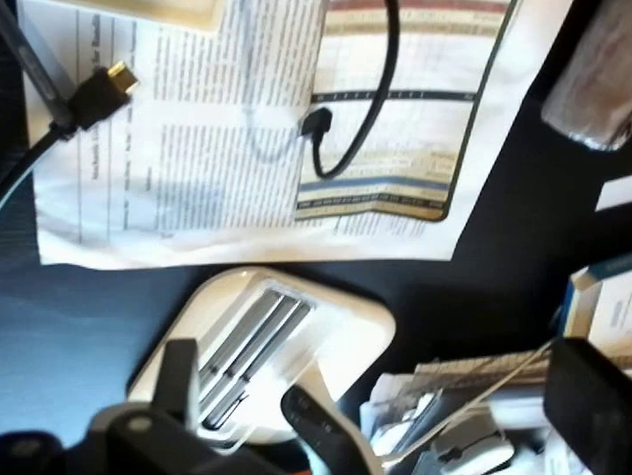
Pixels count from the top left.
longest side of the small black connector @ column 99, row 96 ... 3 centimetres
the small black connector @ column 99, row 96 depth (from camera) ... 31 centimetres
